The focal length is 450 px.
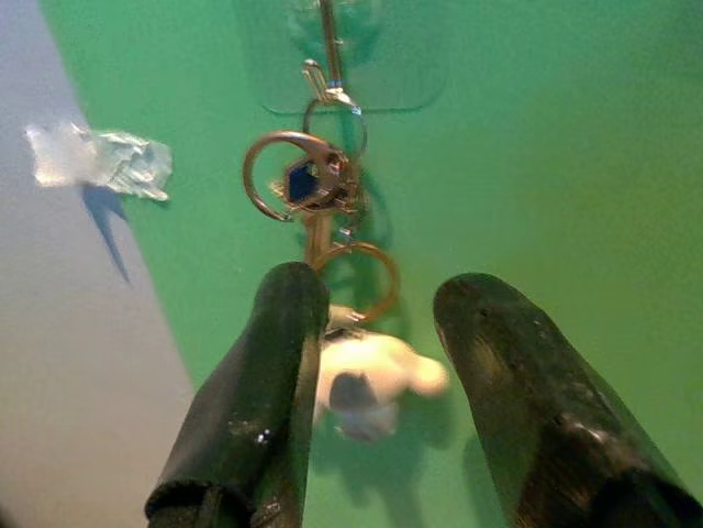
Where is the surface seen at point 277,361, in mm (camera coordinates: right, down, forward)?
(-11, 15, 67)

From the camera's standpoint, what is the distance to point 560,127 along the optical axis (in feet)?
0.352

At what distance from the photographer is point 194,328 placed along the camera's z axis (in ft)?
0.642

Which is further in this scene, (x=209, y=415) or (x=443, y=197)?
(x=443, y=197)

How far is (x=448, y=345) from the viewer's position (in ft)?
0.323

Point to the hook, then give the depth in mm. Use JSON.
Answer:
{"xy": [326, 43], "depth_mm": 112}

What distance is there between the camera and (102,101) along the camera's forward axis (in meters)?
0.149

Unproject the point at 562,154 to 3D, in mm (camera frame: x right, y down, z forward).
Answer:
(52, -26, 110)

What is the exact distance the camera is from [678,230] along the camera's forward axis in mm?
111

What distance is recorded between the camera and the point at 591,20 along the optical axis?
9.5 centimetres

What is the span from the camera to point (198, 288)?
0.180 meters

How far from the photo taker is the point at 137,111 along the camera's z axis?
14.5 centimetres

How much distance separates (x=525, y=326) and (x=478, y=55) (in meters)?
0.067

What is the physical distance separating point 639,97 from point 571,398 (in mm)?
76

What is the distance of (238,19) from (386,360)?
106 millimetres

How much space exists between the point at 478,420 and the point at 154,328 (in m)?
0.182

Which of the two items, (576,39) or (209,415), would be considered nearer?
(209,415)

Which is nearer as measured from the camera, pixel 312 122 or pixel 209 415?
pixel 209 415
